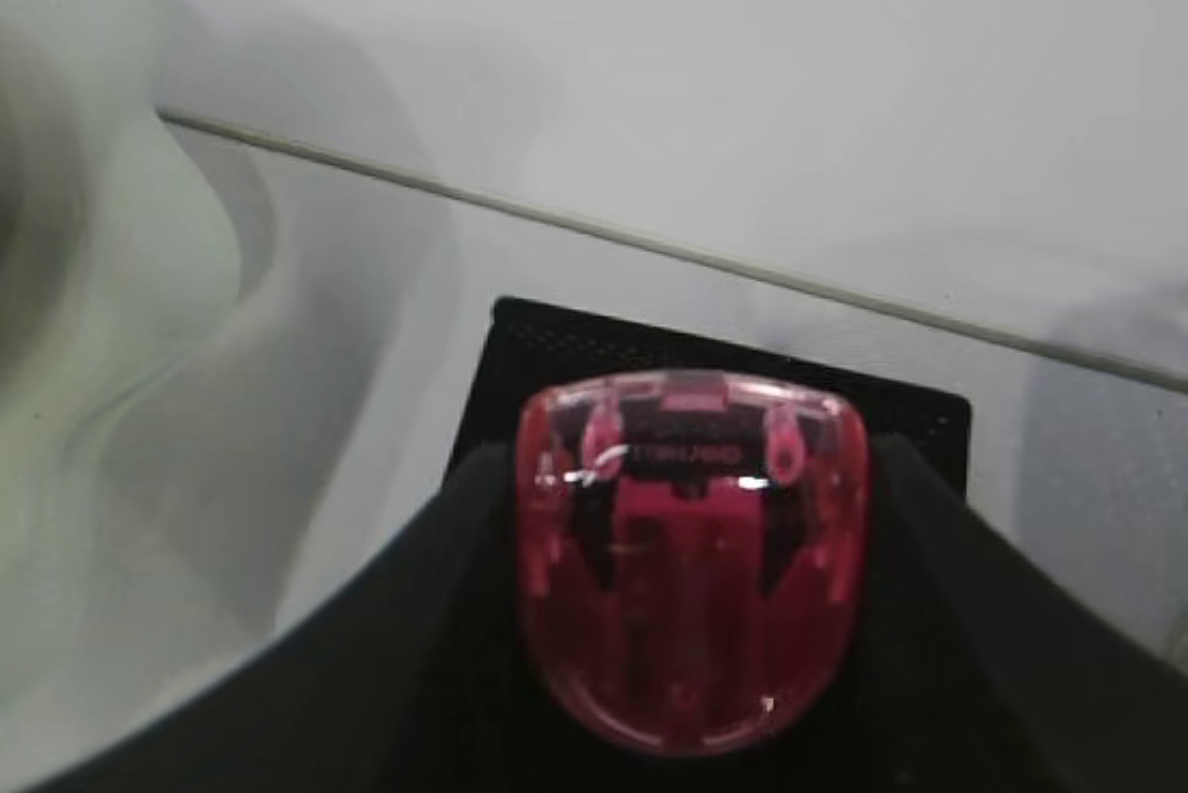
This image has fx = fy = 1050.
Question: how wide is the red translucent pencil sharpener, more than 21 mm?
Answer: Yep

